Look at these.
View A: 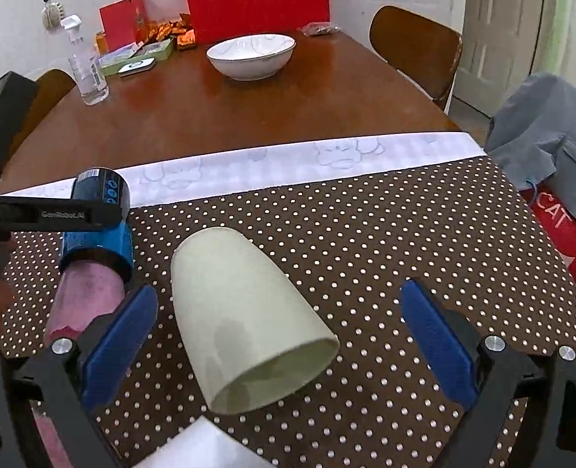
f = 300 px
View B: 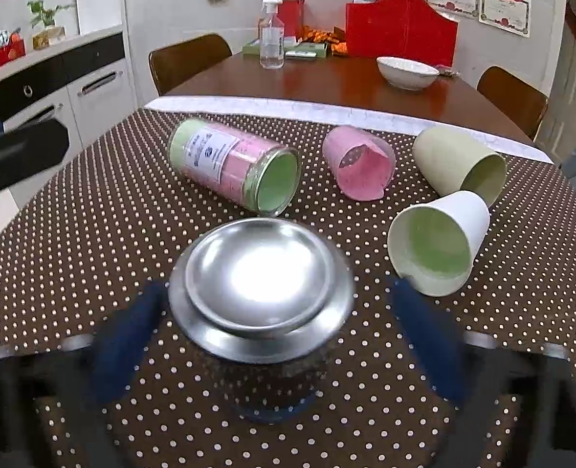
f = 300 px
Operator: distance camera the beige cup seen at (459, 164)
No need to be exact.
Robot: Approx. 258 millimetres
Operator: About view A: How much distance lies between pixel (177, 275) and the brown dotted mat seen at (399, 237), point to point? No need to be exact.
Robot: Approx. 184 millimetres
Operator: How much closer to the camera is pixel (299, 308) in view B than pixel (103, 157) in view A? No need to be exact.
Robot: 278 millimetres
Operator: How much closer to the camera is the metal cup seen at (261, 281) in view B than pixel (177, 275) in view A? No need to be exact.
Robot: 81 millimetres
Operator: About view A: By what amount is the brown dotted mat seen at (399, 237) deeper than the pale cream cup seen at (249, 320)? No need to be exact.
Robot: Approx. 117 millimetres
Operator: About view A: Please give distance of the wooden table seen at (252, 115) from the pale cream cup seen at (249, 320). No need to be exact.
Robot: Approx. 342 millimetres
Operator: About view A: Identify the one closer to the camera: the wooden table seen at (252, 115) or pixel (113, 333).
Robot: Pixel (113, 333)
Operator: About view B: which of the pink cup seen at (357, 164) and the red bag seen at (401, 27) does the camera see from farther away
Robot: The red bag
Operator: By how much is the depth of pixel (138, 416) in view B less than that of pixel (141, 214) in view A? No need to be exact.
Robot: 140 millimetres
